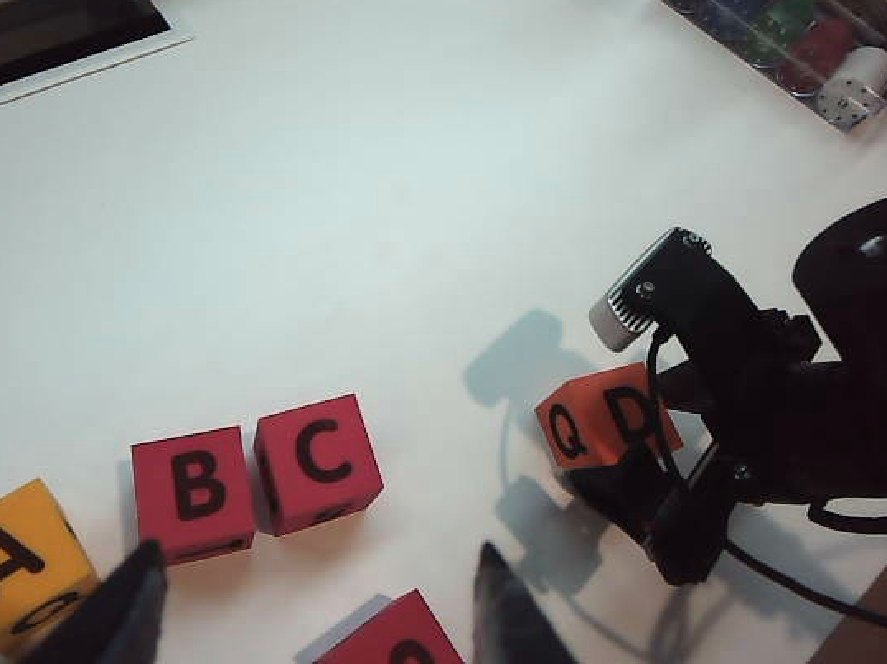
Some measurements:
What's the remaining forward stroke to the orange-red block at (600, 425)?
A: 250mm
B: 1087mm
C: 2267mm
D: 521mm
A
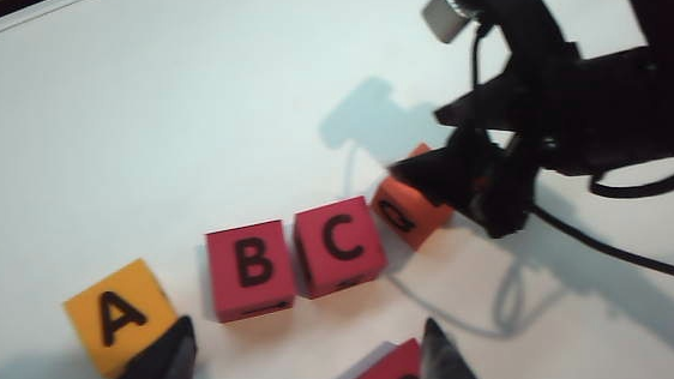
What's the remaining forward stroke to the yellow-orange cube at (116, 317)?
A: 162mm
B: 19mm
C: 39mm
D: 79mm
A
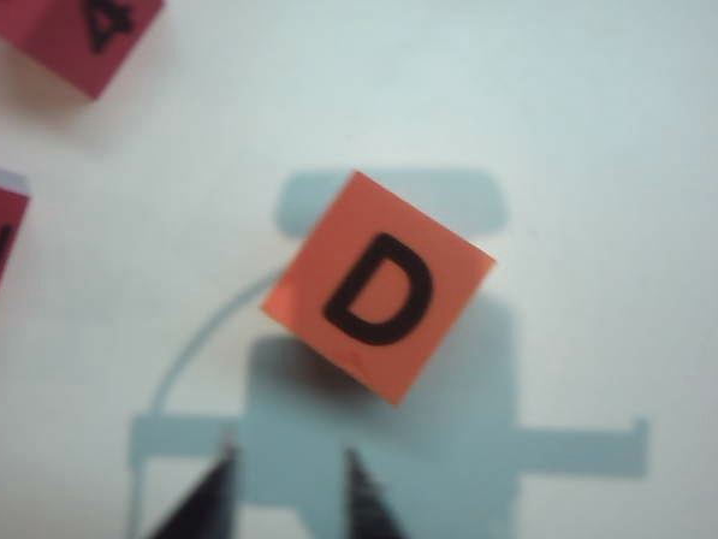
What's the remaining forward stroke to the orange-red cube at (379, 284)?
A: 148mm
B: 69mm
B
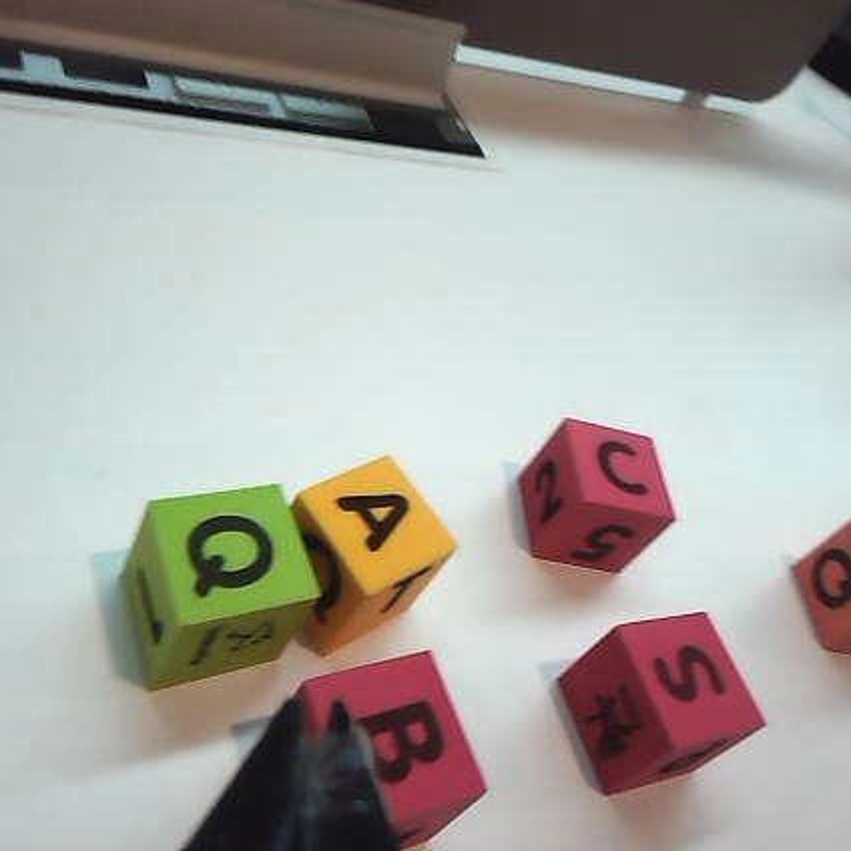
What's the remaining forward stroke to the block at (372, 548)?
A: 207mm
B: 108mm
A
